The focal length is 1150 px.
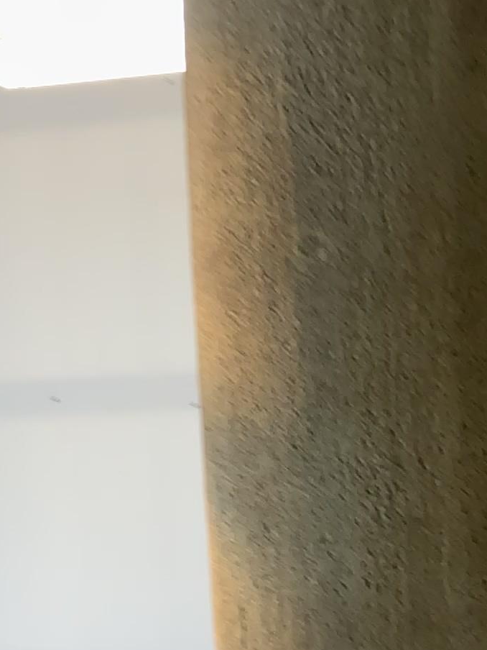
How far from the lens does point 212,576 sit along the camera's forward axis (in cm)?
106

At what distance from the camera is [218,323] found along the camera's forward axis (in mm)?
1007

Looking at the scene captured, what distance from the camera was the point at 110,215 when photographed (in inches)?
151

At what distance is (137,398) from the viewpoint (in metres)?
3.89

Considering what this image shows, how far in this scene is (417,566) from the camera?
932 mm

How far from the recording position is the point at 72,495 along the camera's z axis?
3.93 meters

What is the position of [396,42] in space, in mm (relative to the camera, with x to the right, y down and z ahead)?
(115, -213, 900)

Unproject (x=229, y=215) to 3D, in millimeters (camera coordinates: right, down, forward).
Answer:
(-13, -92, 981)

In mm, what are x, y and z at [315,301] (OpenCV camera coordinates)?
(57, -18, 931)

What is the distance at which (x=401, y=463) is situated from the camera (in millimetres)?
926

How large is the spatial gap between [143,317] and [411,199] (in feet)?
9.86

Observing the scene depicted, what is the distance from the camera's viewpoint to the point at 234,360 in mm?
996

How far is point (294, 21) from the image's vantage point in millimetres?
917
